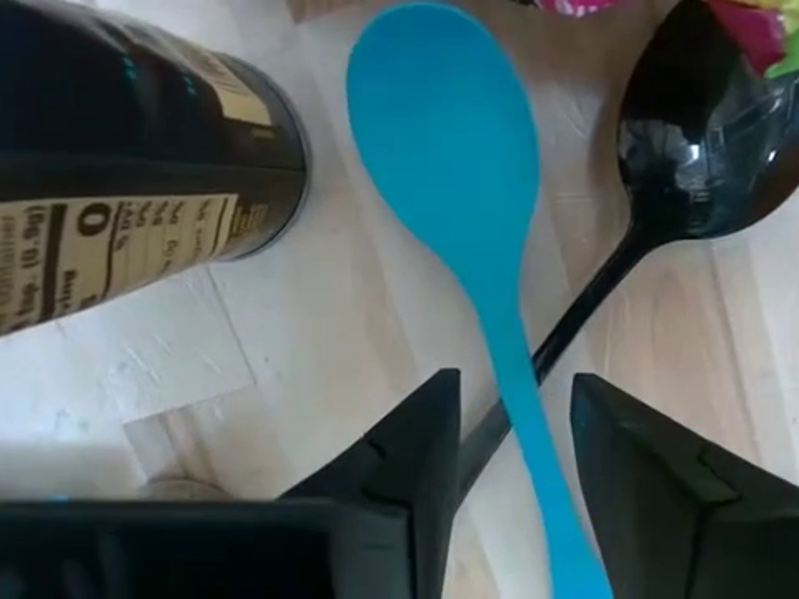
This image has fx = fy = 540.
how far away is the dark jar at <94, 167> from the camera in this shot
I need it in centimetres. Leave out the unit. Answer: 6.7
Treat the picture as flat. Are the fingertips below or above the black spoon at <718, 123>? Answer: below
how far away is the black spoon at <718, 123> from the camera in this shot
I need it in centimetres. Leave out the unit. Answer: 10.6
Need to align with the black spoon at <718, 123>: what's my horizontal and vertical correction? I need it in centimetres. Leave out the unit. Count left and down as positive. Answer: (-3.9, -5.1)
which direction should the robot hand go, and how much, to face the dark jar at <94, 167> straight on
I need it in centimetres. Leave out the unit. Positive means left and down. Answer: (5.8, -4.8)
